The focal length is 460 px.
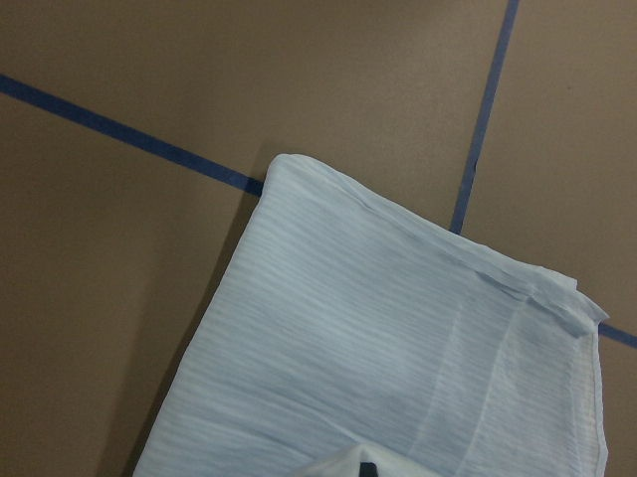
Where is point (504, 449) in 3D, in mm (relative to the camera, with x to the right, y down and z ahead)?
(135, 153, 337)

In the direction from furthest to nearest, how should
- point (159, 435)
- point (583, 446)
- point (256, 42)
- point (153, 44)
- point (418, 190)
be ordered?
point (583, 446), point (418, 190), point (256, 42), point (153, 44), point (159, 435)

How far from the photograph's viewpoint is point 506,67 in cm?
37.4

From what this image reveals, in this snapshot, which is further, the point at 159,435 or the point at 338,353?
the point at 338,353

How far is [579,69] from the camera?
39.9cm

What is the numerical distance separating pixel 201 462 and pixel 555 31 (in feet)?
1.412

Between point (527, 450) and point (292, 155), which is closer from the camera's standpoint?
point (292, 155)

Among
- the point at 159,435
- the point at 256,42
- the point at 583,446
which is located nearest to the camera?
the point at 159,435

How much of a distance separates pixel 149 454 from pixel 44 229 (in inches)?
5.57

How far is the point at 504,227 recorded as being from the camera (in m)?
0.357

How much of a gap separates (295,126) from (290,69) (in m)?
0.040

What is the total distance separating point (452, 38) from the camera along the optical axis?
36.0 cm

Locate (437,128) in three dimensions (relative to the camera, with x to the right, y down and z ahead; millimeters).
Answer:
(89, -84, 347)

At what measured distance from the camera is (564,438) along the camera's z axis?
0.356m

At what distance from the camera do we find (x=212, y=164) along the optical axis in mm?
292

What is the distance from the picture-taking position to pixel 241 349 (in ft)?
0.938

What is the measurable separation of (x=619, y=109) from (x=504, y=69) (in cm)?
12.4

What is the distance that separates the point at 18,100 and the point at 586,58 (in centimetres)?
43.5

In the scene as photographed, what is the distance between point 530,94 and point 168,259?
0.311 m

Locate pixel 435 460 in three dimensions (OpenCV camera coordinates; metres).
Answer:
(0.080, 0.152, 0.320)

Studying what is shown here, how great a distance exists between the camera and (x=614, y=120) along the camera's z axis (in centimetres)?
40.6

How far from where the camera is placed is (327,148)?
1.043 feet
